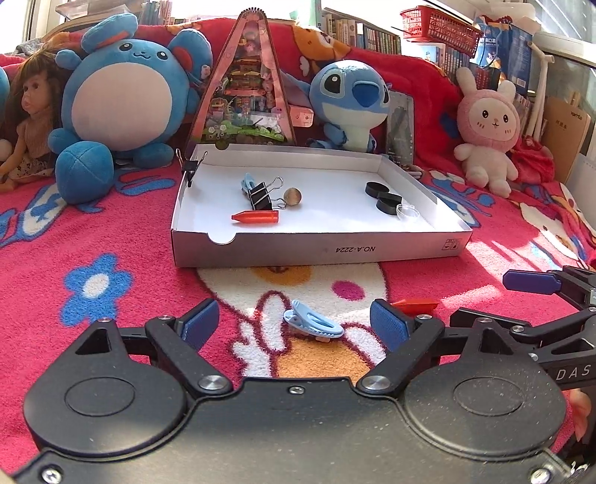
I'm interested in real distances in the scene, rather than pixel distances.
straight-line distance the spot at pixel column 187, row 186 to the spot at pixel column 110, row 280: 14.1 cm
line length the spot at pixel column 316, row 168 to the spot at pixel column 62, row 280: 36.6 cm
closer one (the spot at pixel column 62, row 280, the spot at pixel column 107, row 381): the spot at pixel column 107, row 381
